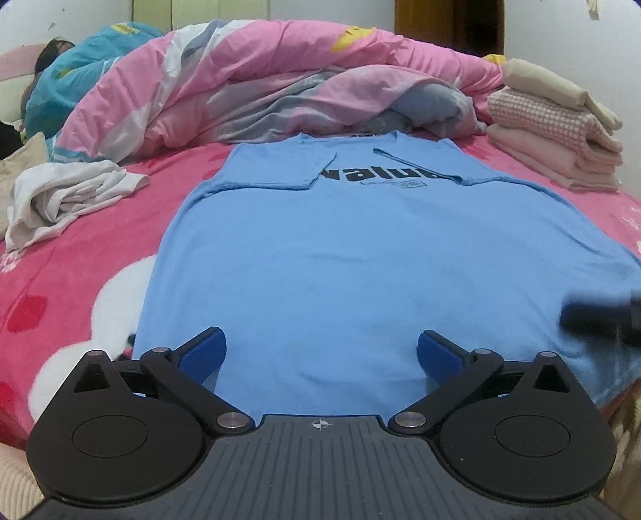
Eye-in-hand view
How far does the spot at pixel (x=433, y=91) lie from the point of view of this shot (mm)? 487 millimetres.
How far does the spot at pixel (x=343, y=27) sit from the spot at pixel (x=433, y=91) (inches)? 10.0 inches.
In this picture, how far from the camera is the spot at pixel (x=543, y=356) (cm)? 7.6 centimetres.
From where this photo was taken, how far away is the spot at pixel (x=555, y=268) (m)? 0.192 metres.
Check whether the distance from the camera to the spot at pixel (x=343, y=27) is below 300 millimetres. No.
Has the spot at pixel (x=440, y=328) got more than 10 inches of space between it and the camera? No.
